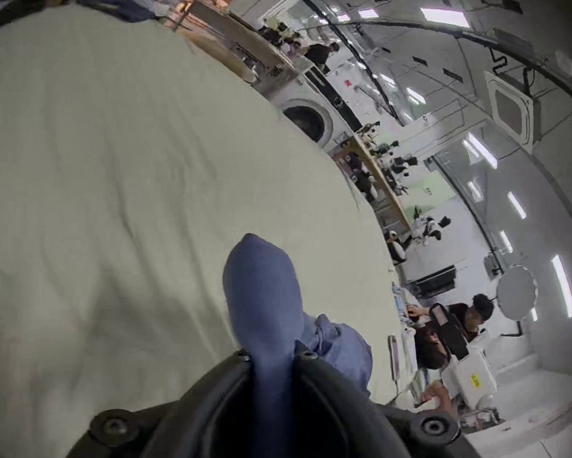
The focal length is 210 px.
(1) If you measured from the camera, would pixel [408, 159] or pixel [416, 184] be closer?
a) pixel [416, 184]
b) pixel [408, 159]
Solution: b) pixel [408, 159]
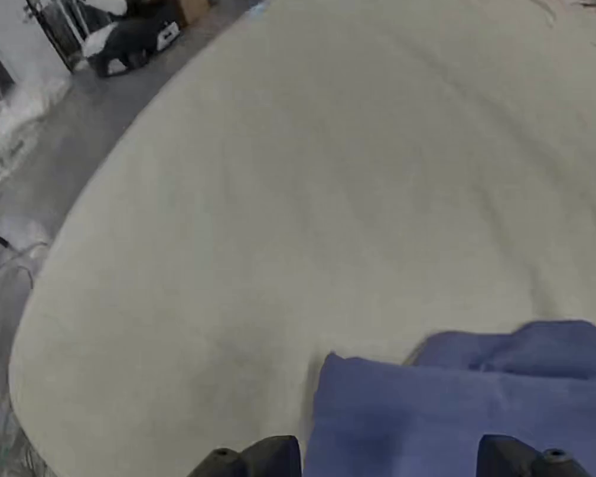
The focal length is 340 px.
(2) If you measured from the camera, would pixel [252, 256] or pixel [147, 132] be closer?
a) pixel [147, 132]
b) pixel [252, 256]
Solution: b) pixel [252, 256]
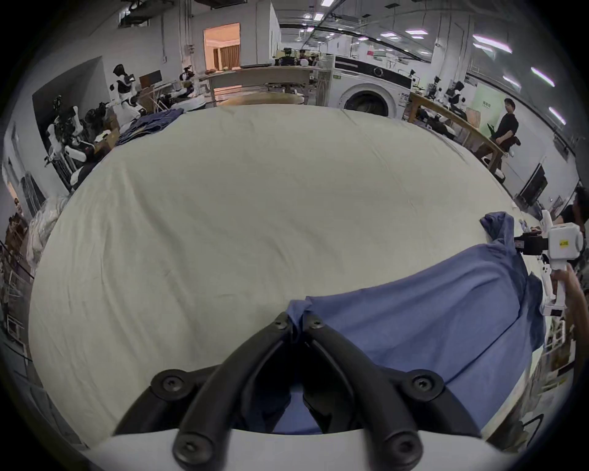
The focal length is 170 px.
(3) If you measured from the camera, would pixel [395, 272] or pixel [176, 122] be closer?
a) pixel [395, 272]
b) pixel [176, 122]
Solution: a) pixel [395, 272]
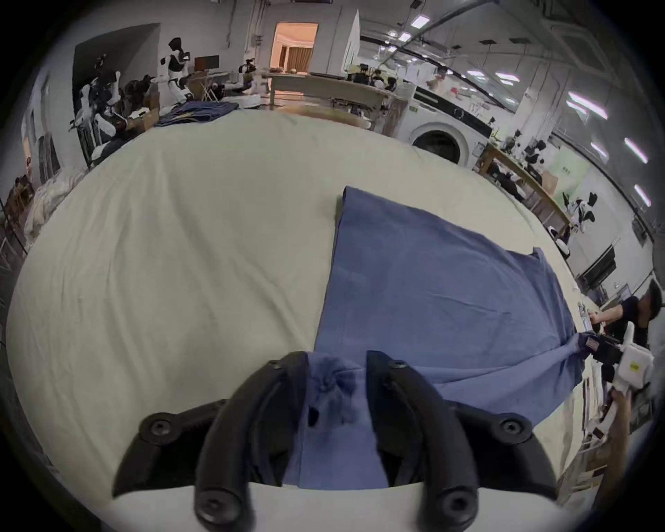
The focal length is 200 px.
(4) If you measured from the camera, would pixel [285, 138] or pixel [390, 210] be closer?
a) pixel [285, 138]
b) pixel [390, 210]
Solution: b) pixel [390, 210]
